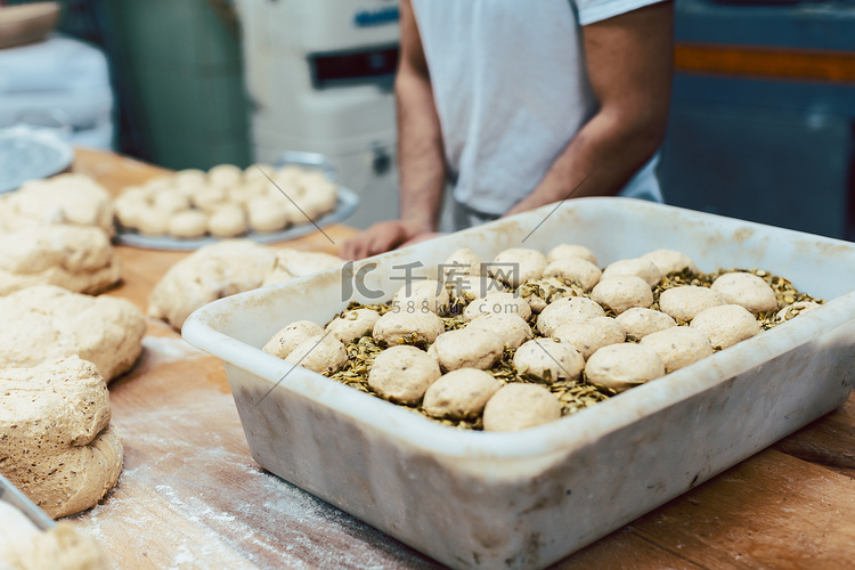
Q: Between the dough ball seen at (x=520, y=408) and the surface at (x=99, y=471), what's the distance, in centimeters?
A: Just about 40.7 centimeters.
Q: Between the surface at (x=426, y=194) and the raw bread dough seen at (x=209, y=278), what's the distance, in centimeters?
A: Just about 41.9 centimeters.
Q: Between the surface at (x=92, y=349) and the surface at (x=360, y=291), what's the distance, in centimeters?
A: Just about 29.9 centimeters.
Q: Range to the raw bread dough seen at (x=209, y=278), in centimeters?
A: The depth is 137.5 centimeters.
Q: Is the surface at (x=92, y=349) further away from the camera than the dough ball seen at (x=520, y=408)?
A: yes
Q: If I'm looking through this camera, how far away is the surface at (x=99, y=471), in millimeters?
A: The surface at (x=99, y=471) sits about 1049 millimeters away.
